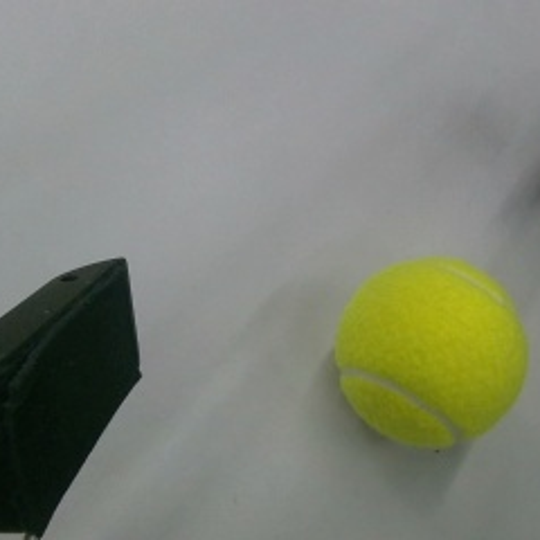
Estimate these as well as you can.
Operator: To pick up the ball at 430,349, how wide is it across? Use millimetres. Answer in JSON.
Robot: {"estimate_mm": 62}
